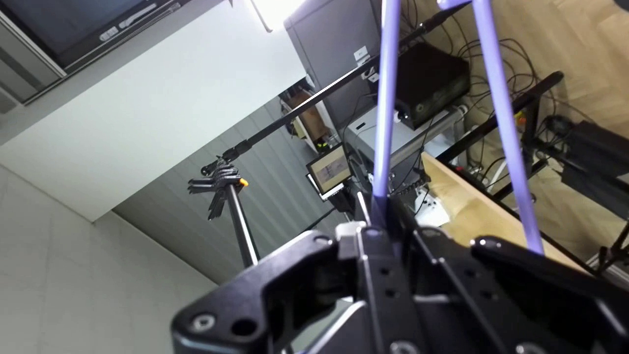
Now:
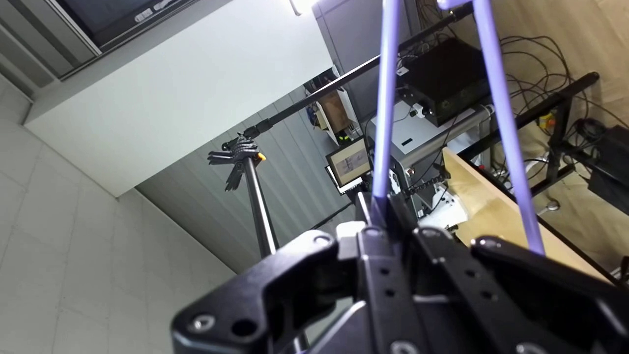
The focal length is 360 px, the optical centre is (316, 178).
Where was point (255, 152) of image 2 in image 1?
[237, 179]
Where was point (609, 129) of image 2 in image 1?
[576, 124]
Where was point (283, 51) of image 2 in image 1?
[256, 63]
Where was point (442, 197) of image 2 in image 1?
[424, 200]
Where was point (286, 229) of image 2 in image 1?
[270, 238]
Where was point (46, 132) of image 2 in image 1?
[13, 159]
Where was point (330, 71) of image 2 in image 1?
[304, 80]
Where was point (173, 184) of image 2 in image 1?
[151, 203]
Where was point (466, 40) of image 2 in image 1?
[435, 43]
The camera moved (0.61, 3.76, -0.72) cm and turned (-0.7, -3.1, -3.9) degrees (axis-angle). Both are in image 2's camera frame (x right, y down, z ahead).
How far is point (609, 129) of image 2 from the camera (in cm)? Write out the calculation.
Same point in image 1: (576, 124)
Lens distortion: small
Without the rotation = (576, 124) rotated by (0.7, 3.1, 3.9) degrees = (611, 136)
Disparity in y = 136 - 129 = 7 px, too small to triangulate
Depth by eye: about 181.3 cm
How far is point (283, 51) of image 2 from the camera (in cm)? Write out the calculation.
Same point in image 1: (256, 63)
Lens distortion: small
Without the rotation = (256, 63) rotated by (0.7, 3.1, 3.9) degrees = (284, 56)
Disparity in y = 56 - 51 = 5 px, too small to triangulate
Depth by eye: about 261.2 cm
